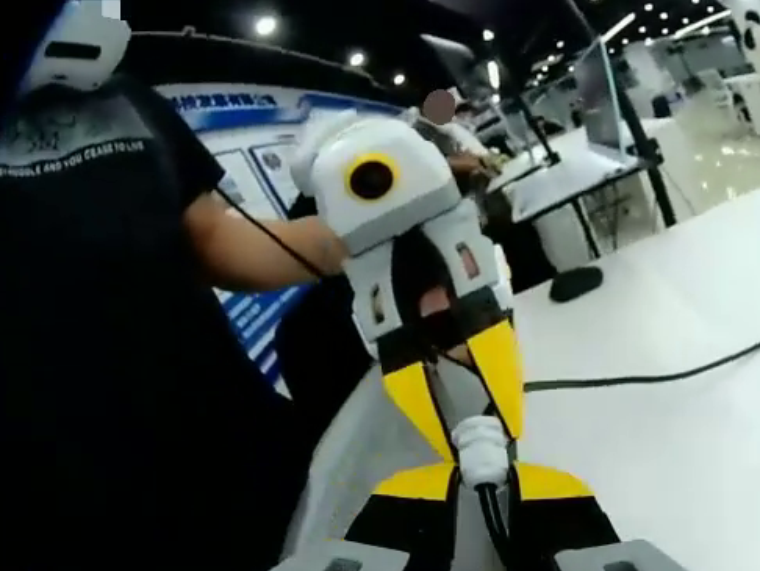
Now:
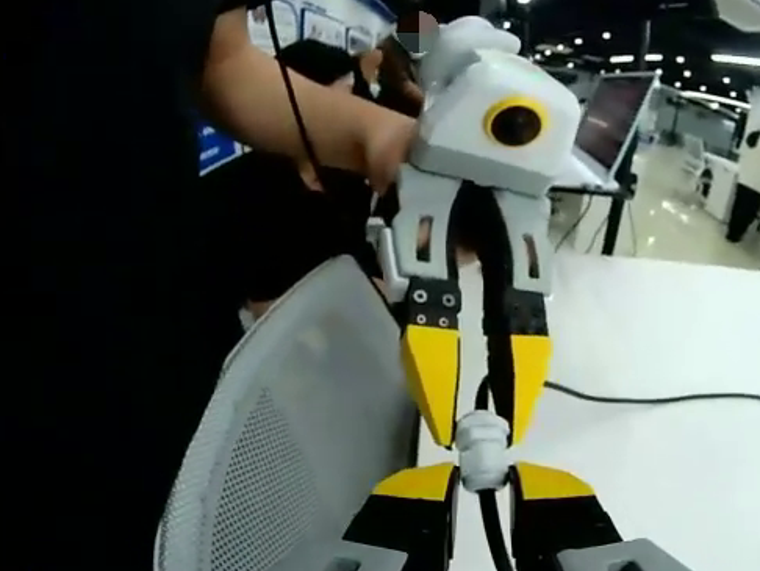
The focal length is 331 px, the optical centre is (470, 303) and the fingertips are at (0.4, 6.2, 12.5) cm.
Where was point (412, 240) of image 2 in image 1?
[368, 310]
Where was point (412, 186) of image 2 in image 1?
[356, 271]
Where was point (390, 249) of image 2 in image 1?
[358, 327]
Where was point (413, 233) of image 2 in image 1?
[368, 305]
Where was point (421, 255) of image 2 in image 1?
[380, 318]
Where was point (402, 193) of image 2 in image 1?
[351, 280]
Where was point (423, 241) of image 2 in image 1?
[378, 306]
